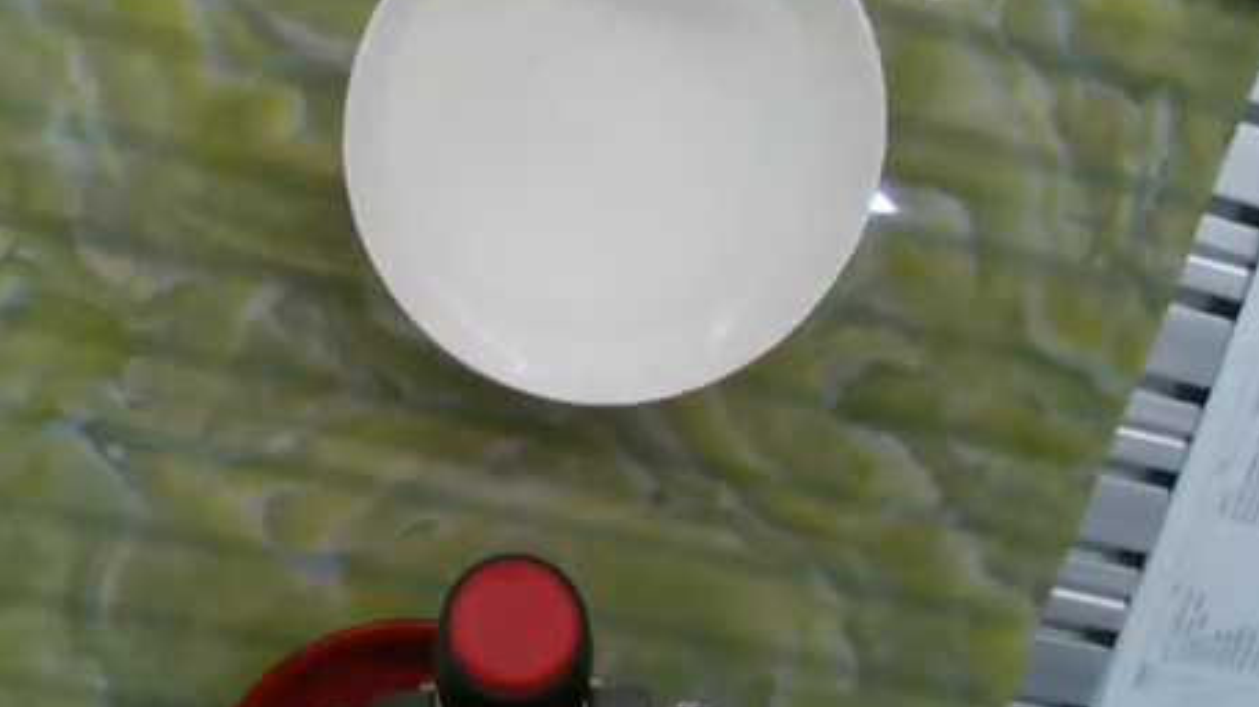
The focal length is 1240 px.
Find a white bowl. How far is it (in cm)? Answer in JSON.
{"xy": [617, 114], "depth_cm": 47.4}
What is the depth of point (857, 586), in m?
0.56
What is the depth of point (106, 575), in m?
0.53
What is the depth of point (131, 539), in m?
0.53
